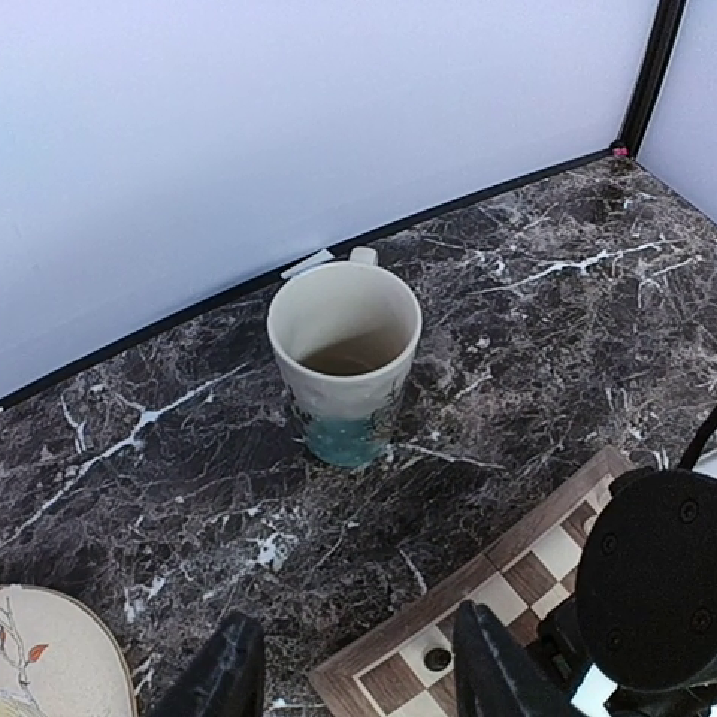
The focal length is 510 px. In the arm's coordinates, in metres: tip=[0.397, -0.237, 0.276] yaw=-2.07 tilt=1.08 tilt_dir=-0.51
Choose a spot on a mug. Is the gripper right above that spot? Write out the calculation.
Mug: pixel (345, 321)
Spot straight below the gripper: (356, 679)
Gap right in the picture ≈ -0.003 m
Gap up in the picture ≈ 0.229 m
Picture right, in the arm's axes = (cos(yaw), sin(yaw)) = (cos(-2.07), sin(-2.07)) = (-0.479, -0.878)
Picture up, in the arm's axes = (-sin(yaw), cos(yaw)) = (0.878, -0.479)
Move = gap right × picture right + gap up × picture up = -0.003 × (-0.479, -0.878) + 0.229 × (0.878, -0.479) = (0.202, -0.107) m
New position = tip + move = (0.397, -0.237) + (0.202, -0.107) = (0.599, -0.344) m
Distance to move = √(0.202² + (-0.107)²) = 0.229 m
Lined up (within 0.02 m)? 0.229 ≥ 0.02, so no
